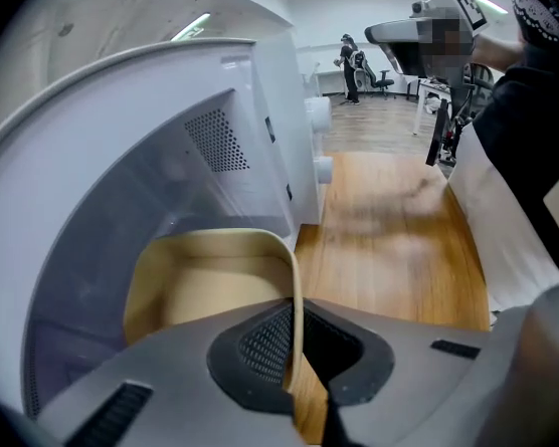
greater camera distance (the point at column 245, row 204, the beige food container at column 200, row 293): the point at column 245, row 204
farther target (the point at column 365, row 92, the point at column 226, row 150): the point at column 365, row 92
the point at column 361, row 324 z distance from camera: 6 cm
camera-to-point at column 394, row 184 distance: 26 cm
d(the beige food container at column 200, row 293, the point at column 245, row 204): 11 cm
sensor-to-point at column 249, row 274 distance: 14 cm
depth to the point at column 400, row 99: 235 cm
